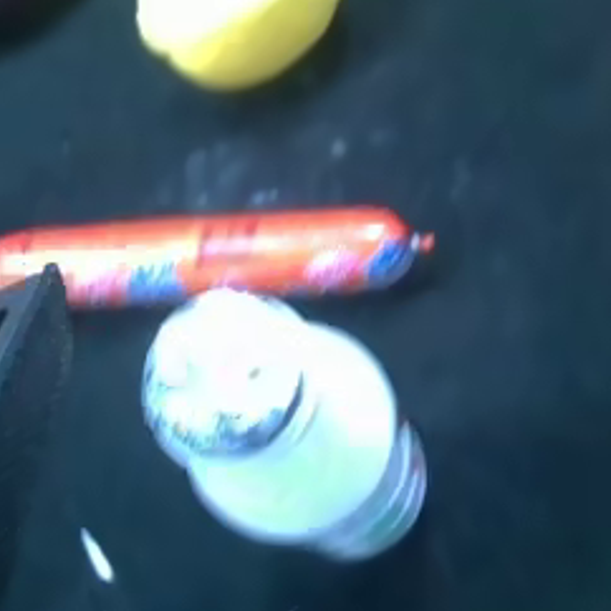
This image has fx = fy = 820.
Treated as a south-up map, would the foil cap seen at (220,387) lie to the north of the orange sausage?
Yes
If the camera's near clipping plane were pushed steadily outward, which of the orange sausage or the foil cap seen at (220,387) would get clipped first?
The foil cap
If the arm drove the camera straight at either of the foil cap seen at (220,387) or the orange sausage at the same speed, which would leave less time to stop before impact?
The foil cap
